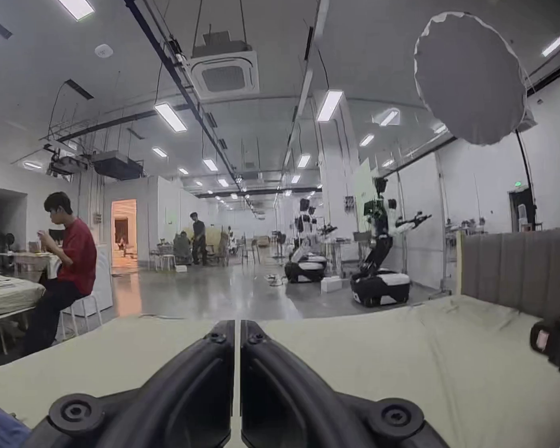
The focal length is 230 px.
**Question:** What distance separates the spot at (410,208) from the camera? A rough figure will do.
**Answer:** Roughly 321 cm.

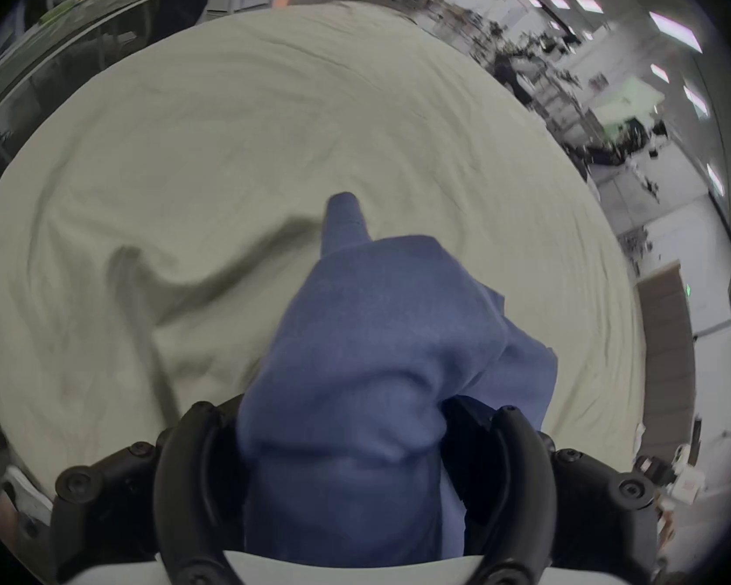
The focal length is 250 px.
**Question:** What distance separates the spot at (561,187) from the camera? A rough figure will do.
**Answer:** Roughly 40 cm.

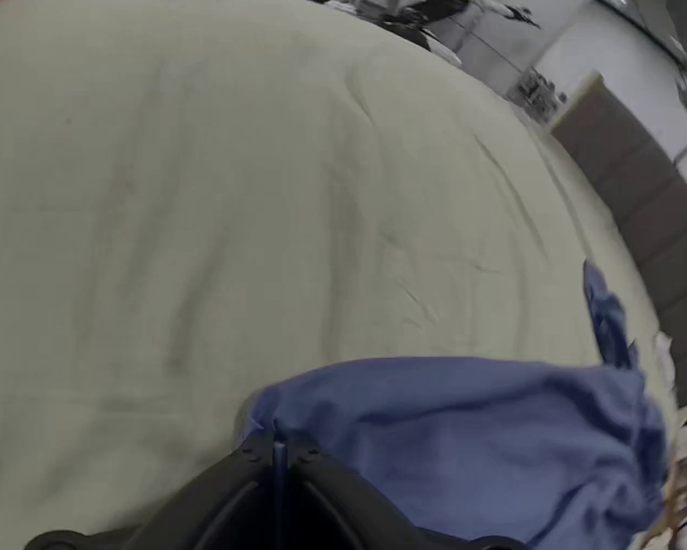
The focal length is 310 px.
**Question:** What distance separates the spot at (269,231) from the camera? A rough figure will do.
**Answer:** Roughly 14 cm.

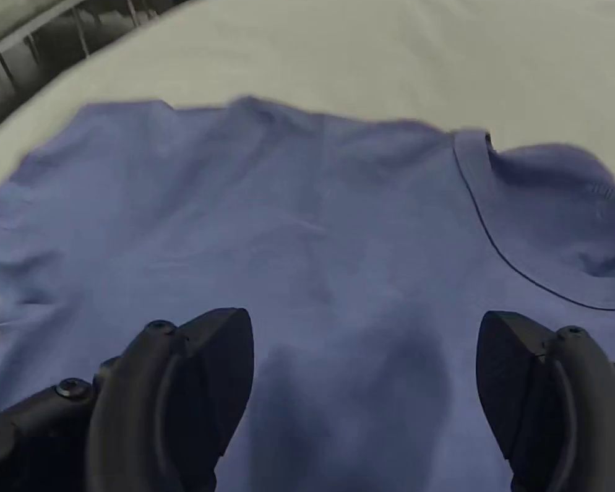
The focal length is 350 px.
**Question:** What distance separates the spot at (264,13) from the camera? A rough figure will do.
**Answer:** Roughly 38 cm.

